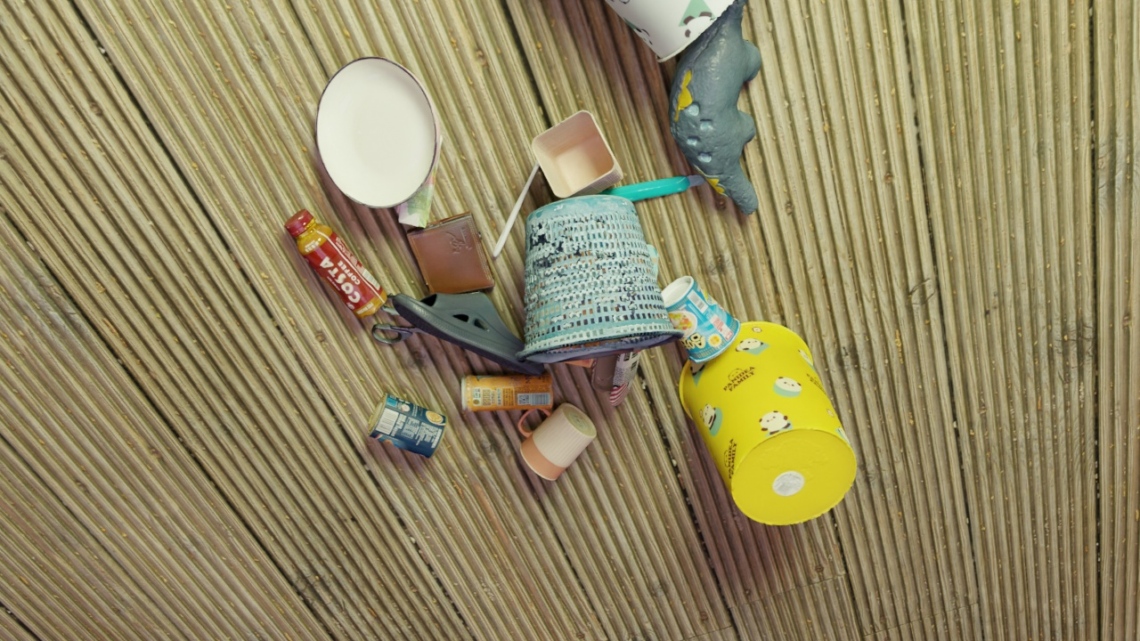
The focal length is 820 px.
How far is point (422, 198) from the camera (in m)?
1.109
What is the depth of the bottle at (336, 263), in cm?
118.2
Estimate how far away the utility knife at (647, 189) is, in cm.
118.8
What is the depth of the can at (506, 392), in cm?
131.9
